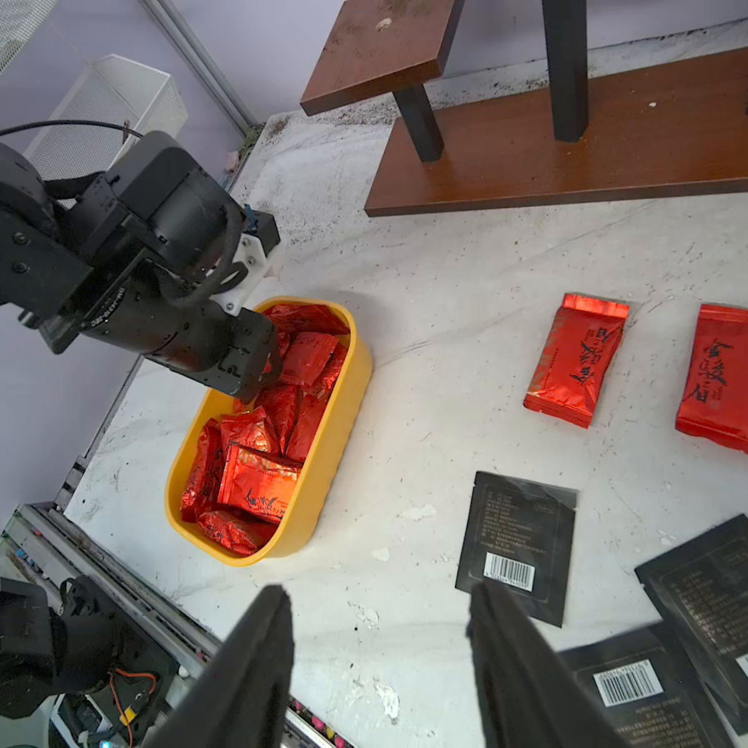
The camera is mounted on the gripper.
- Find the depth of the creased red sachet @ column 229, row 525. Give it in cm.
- Roughly 38.3 centimeters.
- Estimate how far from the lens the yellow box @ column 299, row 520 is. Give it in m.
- I'd say 0.367 meters.
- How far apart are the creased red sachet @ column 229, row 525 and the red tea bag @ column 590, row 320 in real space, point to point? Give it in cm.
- About 36.2 centimeters apart.
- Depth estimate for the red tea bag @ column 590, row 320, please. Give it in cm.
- Estimated at 35.7 centimeters.
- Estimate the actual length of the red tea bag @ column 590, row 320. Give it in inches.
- Maybe 4.1 inches.
